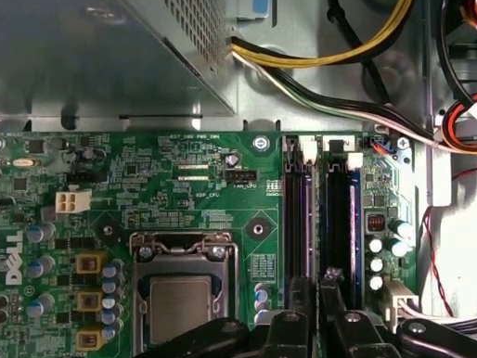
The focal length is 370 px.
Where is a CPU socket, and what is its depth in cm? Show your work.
Position in the image: (181, 292)
Endpoints: (133, 293), (238, 290)
Size in the image = √((238 − 133)² + (293 − 290)²) = 105 px
Actual size ≈ 5.1 cm
Depth = focal length × actual size / size in the image = 370 × 5.1 / 105 = 18.0 cm
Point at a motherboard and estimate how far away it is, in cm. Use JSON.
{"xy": [134, 191], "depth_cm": 18.4}
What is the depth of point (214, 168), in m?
0.186
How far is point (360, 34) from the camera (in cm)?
20.2
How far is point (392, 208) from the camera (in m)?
0.187
